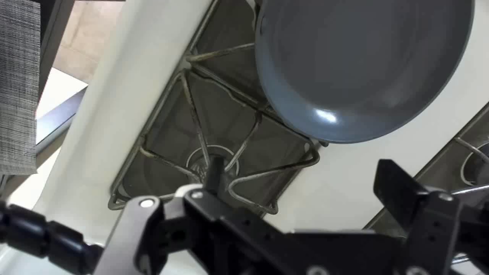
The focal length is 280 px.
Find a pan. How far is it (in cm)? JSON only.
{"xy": [359, 57], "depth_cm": 30.1}
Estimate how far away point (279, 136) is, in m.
0.391
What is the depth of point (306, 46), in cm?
29.3
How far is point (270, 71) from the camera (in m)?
0.287
